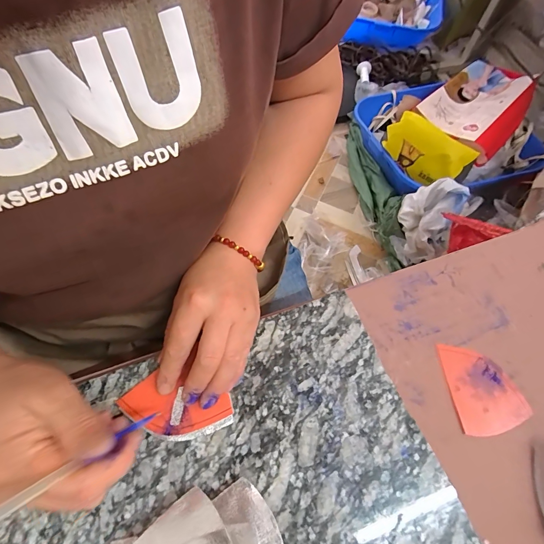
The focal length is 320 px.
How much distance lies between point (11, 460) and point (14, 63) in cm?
20.0

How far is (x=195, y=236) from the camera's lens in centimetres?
26.3

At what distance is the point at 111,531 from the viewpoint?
0.769 feet

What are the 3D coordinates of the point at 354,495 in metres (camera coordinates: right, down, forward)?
(0.063, 0.172, 0.249)

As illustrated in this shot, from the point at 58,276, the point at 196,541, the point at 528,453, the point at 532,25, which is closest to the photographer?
the point at 196,541

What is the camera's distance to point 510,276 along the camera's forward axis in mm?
348

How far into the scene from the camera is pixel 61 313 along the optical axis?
0.975ft

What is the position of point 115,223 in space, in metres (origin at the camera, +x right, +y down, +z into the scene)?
(-0.104, -0.032, 0.216)

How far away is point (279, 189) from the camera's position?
330 mm

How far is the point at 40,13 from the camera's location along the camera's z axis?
0.147m

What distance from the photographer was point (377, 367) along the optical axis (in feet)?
0.958

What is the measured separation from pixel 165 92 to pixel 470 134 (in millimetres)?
1213

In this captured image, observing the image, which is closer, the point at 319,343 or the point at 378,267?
the point at 319,343

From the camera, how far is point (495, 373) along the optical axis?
12.12 inches

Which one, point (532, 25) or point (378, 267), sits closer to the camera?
point (378, 267)

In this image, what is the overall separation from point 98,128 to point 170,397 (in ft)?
0.676

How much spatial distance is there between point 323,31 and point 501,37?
69.90 inches

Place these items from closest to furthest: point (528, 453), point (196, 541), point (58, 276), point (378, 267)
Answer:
1. point (196, 541)
2. point (58, 276)
3. point (528, 453)
4. point (378, 267)

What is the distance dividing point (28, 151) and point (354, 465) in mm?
307

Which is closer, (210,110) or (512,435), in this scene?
(210,110)

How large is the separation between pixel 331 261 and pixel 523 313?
0.799 meters

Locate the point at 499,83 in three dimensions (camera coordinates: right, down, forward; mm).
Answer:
(833, -690, 1183)

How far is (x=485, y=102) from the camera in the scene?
108.9 centimetres
